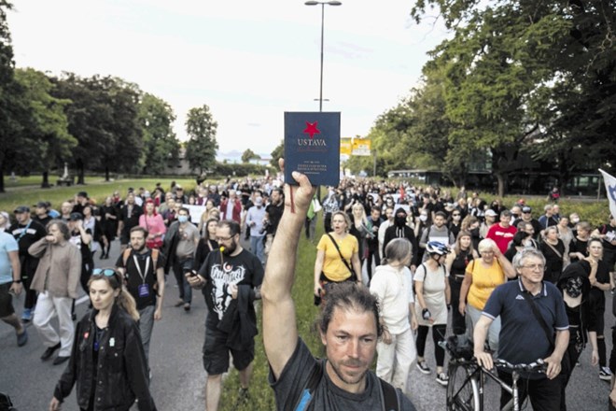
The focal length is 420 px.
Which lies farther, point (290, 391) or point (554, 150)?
point (554, 150)

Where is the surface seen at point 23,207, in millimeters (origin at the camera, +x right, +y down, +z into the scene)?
(-5230, 43, 7801)

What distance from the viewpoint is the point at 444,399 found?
507 centimetres

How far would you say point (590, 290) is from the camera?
5.35m

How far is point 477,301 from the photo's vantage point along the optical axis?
5266mm

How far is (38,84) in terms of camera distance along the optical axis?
4406 cm

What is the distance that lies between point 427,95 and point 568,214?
2861 cm

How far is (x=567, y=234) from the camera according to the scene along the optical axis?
9086 millimetres

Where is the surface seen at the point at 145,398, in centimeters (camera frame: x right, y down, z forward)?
(-125, 147, 324)

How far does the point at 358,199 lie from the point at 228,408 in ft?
47.1

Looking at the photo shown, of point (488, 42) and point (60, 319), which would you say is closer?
point (60, 319)

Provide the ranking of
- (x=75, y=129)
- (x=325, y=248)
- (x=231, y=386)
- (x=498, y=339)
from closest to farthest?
(x=498, y=339)
(x=231, y=386)
(x=325, y=248)
(x=75, y=129)

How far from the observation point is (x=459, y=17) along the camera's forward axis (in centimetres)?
1741

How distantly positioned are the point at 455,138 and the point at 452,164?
1618 cm

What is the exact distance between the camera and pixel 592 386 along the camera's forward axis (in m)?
5.33

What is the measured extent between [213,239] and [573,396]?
544 cm

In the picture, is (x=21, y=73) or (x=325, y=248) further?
(x=21, y=73)

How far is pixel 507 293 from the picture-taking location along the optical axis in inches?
149

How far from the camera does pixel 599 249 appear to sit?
5617mm

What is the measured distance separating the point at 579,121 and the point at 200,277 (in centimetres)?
1959

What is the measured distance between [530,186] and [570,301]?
55.1m

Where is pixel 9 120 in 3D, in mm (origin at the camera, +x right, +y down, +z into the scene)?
(-22391, -6342, 31828)

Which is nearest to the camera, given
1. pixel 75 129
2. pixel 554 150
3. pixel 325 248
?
pixel 325 248
